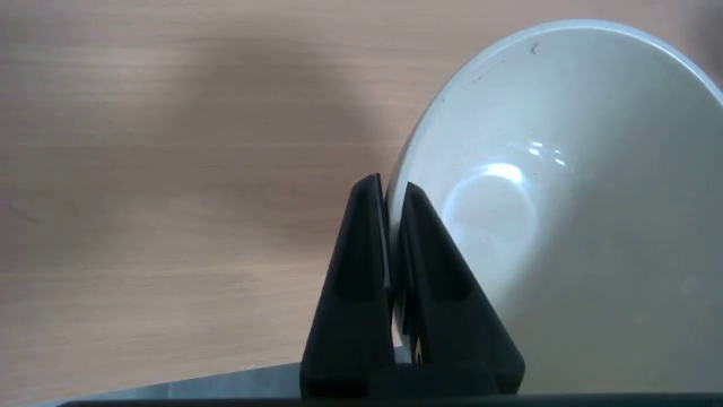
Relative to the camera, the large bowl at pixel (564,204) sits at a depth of 0.168 metres.
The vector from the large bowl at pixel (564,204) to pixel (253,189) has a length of 0.195 metres.
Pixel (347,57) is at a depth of 0.303 metres.
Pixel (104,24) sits 0.260 metres from the camera.
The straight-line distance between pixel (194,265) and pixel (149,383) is 0.075 metres.
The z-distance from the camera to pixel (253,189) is 0.264 metres.
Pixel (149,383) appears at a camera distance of 0.225 metres.
